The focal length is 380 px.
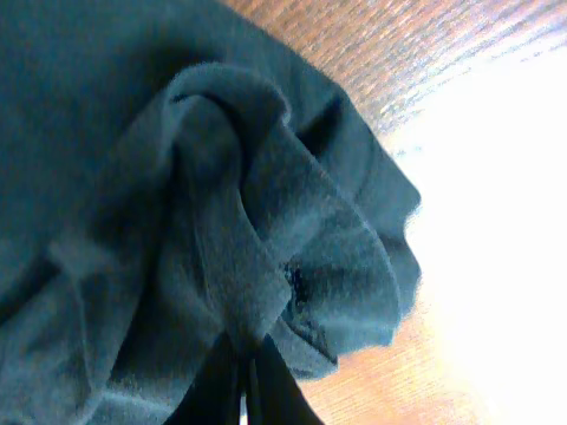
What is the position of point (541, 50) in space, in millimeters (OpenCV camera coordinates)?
(75, -48, 120)

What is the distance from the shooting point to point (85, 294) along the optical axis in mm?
141

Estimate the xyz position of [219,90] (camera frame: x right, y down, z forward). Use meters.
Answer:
(-0.019, -0.036, 0.112)

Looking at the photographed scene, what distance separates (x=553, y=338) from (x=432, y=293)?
55 millimetres

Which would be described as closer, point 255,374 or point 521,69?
point 255,374

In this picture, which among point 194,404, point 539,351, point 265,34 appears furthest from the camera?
point 539,351

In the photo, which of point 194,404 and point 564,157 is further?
point 564,157

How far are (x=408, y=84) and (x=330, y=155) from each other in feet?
0.10

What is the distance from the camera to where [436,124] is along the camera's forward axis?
0.417 ft

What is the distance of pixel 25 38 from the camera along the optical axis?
0.358 ft

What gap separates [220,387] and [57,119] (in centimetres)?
10.5

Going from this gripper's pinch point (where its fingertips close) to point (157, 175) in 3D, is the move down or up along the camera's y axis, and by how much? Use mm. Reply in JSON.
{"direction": "up", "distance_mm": 47}

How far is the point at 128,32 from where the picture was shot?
11.0cm

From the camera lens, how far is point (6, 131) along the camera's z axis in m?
0.12

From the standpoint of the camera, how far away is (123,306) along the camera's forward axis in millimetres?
140

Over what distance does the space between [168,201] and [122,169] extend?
0.02 metres

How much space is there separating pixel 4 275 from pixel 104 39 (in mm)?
101

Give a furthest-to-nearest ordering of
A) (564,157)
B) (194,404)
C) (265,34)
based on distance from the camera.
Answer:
(564,157) → (265,34) → (194,404)

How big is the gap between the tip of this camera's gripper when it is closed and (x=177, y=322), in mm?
51

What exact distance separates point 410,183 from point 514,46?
1.91 inches

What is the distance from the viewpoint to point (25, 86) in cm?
11.5

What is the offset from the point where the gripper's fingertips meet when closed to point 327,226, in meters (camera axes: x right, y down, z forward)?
(0.023, -0.031, 0.019)

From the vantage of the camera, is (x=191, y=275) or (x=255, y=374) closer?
(x=255, y=374)

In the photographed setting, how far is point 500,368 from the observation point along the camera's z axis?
0.559 ft

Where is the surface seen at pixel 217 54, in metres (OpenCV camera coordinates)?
(-0.020, -0.048, 0.114)

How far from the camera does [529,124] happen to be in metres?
0.13

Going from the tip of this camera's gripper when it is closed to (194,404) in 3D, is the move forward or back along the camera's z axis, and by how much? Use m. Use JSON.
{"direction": "back", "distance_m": 0.036}
